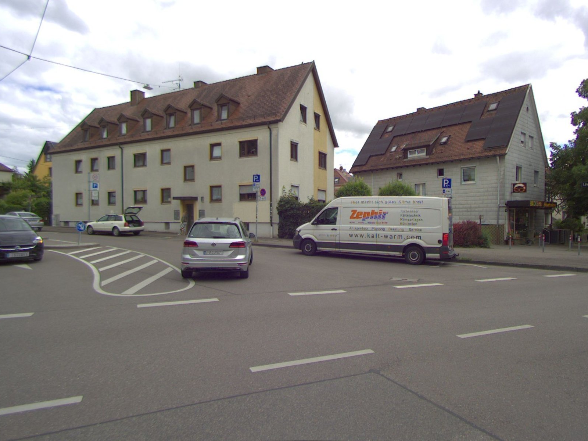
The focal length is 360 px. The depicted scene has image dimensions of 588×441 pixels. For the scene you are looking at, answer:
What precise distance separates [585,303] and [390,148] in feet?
92.8

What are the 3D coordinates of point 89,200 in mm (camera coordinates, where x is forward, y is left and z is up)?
(31535, 17293, 1638)

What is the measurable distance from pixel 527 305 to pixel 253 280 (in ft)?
19.4

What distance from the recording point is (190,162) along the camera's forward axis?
2588 centimetres

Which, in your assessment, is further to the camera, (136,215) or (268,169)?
(136,215)

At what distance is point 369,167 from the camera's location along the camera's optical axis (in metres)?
34.1

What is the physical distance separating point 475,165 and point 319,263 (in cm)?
1998

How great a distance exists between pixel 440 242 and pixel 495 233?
15.8m

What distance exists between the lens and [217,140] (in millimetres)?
24664

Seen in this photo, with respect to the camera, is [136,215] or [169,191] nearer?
[136,215]

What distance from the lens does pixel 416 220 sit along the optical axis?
44.1ft

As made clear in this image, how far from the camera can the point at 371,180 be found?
34.5 metres

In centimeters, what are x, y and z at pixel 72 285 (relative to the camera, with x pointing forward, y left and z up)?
(814, 485, -137)

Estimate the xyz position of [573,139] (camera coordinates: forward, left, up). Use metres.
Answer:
(26.74, -21.32, 5.93)

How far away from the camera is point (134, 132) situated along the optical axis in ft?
94.3

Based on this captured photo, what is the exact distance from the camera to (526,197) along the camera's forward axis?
24404 millimetres

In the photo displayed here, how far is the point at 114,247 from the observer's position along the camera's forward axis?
16.1m

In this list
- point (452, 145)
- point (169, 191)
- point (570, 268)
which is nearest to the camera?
point (570, 268)

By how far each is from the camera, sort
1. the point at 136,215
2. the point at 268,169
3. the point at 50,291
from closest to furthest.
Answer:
the point at 50,291 → the point at 268,169 → the point at 136,215

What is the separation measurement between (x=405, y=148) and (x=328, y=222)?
19.6 metres

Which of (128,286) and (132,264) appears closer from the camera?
(128,286)

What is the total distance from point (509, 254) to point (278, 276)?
1154 centimetres

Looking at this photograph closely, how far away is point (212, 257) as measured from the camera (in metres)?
8.81
